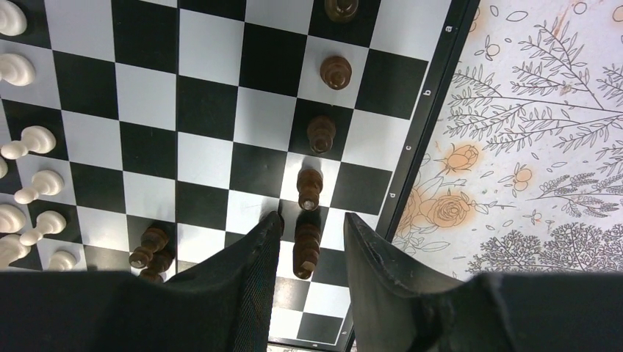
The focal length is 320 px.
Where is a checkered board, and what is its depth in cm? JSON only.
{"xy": [178, 93], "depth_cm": 17.0}
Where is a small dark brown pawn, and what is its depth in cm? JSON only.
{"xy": [310, 177], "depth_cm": 18.2}
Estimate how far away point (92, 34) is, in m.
0.157
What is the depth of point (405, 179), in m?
0.190
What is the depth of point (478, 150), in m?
0.199
